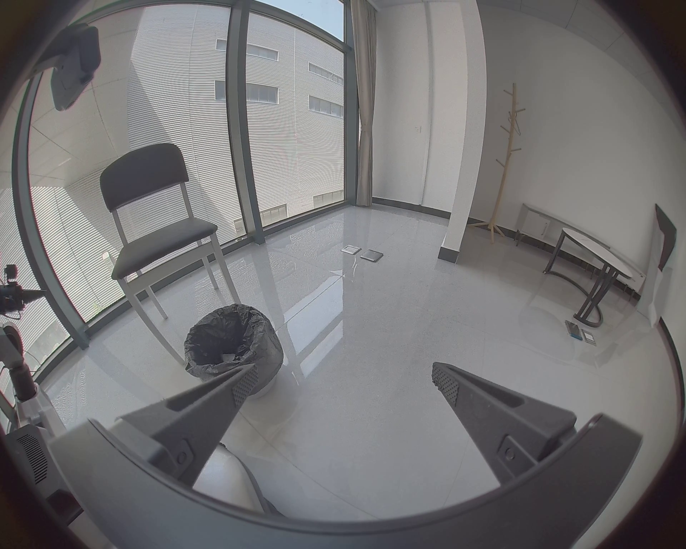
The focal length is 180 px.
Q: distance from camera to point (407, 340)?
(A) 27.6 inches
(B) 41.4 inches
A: A
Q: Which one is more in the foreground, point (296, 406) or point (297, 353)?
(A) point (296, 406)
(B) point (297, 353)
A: A
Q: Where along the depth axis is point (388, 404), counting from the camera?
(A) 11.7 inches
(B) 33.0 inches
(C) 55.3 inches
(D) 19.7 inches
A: D
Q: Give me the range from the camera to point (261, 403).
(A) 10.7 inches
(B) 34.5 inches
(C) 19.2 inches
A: C
